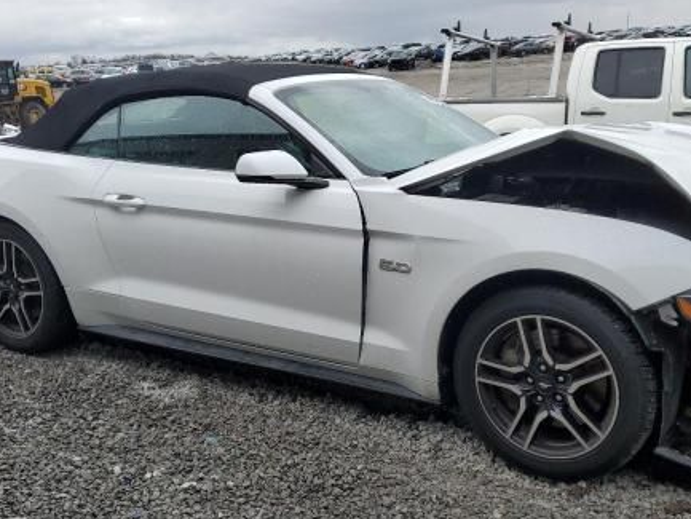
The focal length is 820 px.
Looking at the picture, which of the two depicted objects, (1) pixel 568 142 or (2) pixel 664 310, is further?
(1) pixel 568 142

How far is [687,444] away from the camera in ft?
8.96

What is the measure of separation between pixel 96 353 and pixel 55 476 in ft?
4.50

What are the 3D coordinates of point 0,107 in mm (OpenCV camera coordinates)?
(-9604, -4211, 23288)

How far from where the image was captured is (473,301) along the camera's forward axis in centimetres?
299

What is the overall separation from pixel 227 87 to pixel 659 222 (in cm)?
192

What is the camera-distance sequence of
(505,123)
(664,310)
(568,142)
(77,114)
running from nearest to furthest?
1. (664,310)
2. (568,142)
3. (77,114)
4. (505,123)

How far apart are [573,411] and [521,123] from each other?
562 centimetres

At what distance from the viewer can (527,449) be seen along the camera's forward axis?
289cm

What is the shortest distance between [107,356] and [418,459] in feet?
6.52

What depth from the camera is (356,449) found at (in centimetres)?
319

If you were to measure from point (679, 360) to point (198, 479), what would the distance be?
5.76ft

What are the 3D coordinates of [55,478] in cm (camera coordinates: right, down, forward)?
(-109, 82, 306)

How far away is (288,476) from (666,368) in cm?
139

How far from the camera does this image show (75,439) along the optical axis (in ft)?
11.1

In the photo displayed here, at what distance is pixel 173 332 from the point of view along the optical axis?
3849 mm

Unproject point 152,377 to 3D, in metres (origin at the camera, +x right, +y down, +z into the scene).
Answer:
(-0.95, 0.58, 4.04)

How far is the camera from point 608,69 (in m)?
7.97

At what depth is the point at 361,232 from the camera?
124 inches

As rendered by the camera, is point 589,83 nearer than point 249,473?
No

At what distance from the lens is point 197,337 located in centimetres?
377

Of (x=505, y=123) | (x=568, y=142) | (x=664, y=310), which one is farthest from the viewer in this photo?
(x=505, y=123)

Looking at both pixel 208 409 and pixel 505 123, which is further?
pixel 505 123
